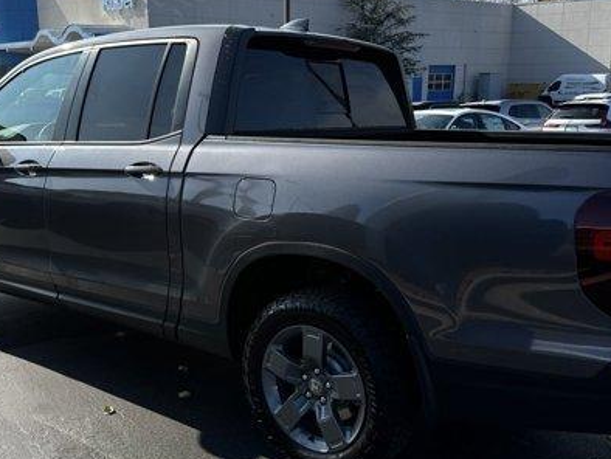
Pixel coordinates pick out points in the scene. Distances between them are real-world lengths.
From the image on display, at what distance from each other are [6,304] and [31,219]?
2.04 meters

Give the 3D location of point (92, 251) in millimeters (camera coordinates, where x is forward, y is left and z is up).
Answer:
(3887, 1158, -123)

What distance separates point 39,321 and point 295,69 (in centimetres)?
300

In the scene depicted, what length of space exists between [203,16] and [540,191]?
30.9 meters

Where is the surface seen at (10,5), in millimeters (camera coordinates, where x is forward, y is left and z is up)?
(42684, 17416, 13188)

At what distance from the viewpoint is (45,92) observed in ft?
14.3

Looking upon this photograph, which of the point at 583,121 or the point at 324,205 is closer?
the point at 324,205

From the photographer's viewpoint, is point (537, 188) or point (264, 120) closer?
point (537, 188)

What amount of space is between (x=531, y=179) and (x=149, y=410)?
8.22 feet

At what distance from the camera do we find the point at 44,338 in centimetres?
509

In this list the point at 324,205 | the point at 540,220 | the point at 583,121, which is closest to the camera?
the point at 540,220

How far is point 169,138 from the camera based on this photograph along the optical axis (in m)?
3.52

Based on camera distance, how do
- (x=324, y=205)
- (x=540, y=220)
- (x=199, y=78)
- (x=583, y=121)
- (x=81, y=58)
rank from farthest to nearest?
(x=583, y=121) > (x=81, y=58) > (x=199, y=78) > (x=324, y=205) > (x=540, y=220)

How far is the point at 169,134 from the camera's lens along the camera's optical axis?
3545mm

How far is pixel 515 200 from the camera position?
2463 mm

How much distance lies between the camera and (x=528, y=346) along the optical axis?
2513mm

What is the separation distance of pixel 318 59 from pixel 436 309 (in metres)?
1.93

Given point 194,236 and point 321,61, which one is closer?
point 194,236

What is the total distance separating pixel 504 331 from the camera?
100 inches

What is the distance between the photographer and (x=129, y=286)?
3.73 metres

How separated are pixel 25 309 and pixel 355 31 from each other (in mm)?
34795

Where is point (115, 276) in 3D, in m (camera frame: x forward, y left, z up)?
(3.80, 1.01, -0.25)
